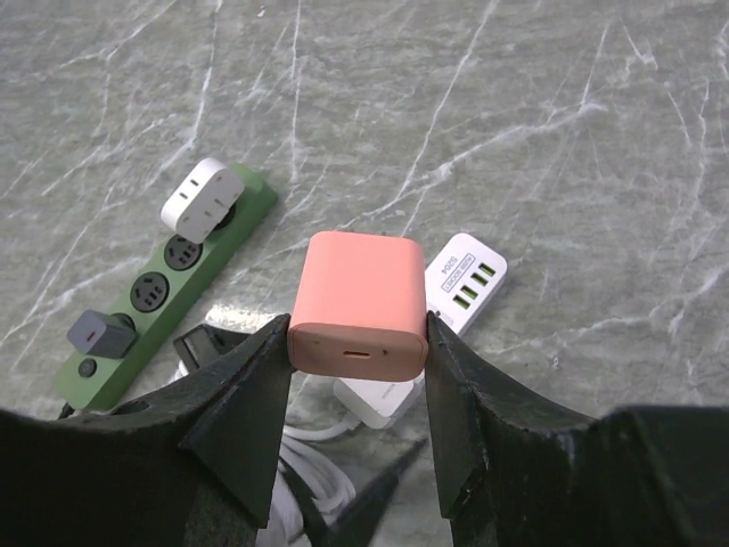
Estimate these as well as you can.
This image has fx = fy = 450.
In the image, the white power strip seen at (467, 272) is, relative to the white adapter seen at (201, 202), on the right.
The horizontal direction the green power strip seen at (92, 382) must move in the image to reach the white power strip seen at (467, 272) is right.
In this shot, the vertical image direction of the green power strip seen at (92, 382) with respect to the white power strip seen at (467, 272) is down.
